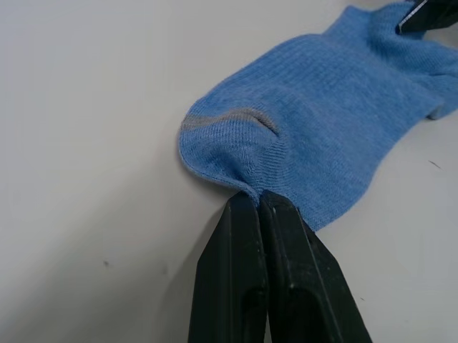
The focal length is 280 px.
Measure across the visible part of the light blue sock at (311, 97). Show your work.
True size ~ 7.2 cm
Edge pixels: (268, 52), (376, 166)
Apparent size = sqrt((376 - 268)**2 + (166 - 52)**2) = 157 px
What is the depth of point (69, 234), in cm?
8.7
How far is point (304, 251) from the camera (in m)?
0.064
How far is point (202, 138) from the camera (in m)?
0.095
